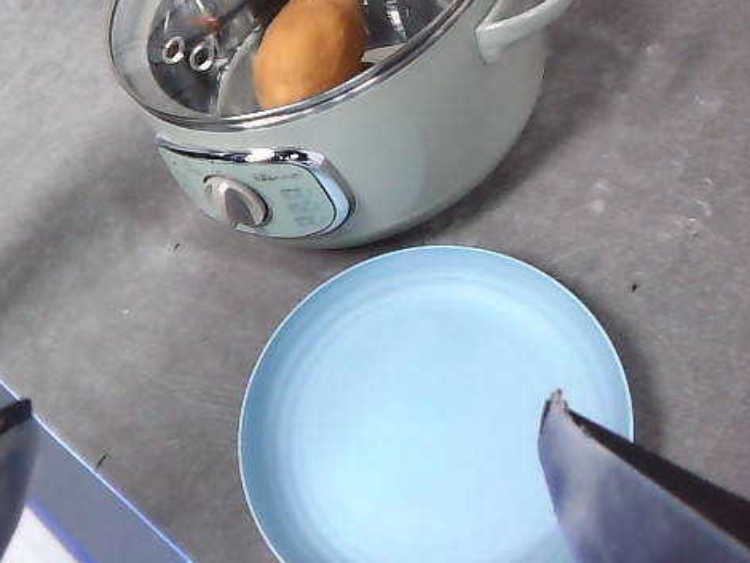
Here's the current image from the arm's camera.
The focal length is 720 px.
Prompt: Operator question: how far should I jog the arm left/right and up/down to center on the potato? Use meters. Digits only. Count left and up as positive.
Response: -0.012, +0.047

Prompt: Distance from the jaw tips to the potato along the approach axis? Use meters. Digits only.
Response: 0.330

